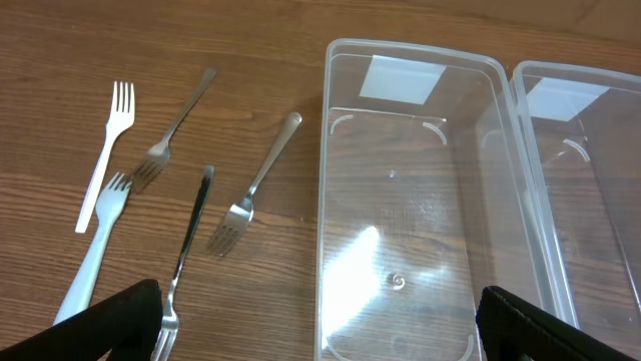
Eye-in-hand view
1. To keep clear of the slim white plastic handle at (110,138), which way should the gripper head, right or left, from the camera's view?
right
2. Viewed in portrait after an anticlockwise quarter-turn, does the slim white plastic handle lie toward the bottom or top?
bottom
